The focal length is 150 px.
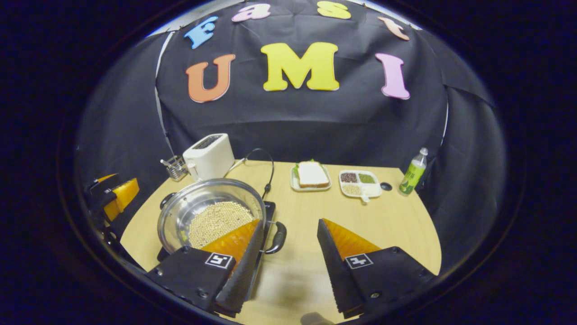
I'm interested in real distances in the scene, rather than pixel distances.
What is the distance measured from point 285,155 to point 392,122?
2.067 feet

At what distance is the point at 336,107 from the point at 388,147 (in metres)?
0.403

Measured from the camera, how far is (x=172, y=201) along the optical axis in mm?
266

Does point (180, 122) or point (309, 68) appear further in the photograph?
point (180, 122)

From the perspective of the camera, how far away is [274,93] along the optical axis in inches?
23.44

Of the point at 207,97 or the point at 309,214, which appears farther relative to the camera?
the point at 207,97

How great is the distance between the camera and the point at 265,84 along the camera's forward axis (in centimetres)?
57.1

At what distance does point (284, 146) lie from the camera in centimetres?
74.5

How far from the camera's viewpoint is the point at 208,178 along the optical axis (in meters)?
0.476

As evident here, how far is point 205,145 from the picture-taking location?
0.523 meters

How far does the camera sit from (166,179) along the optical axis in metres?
0.578

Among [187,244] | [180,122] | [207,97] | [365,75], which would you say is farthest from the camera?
[180,122]

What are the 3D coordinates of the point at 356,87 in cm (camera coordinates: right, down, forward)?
(31.5, -41.5, 53.5)

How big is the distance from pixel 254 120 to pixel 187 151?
1.194 feet

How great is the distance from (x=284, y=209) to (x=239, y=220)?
0.560ft

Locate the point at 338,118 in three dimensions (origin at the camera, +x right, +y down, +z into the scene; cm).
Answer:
(23.4, -25.8, 63.6)

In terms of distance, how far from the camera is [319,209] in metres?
0.432

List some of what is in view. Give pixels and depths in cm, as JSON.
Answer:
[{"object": "pot", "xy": [212, 212], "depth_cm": 30.9}]
